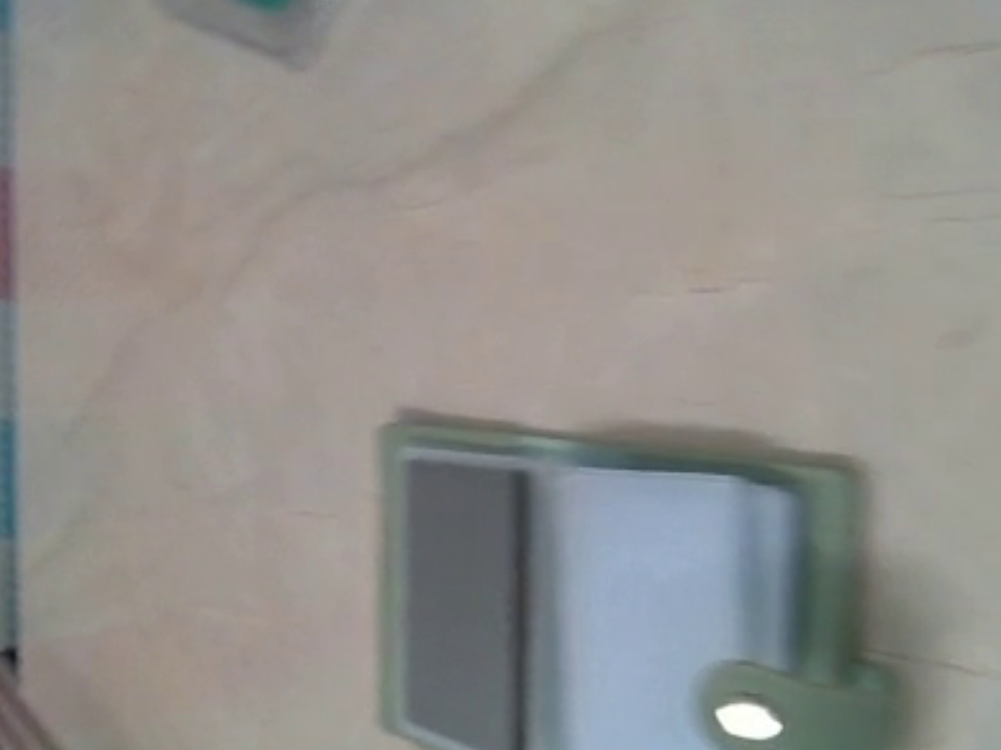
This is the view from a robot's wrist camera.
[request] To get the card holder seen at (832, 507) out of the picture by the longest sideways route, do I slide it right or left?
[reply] Left
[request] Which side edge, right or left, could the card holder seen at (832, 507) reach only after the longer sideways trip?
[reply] Left
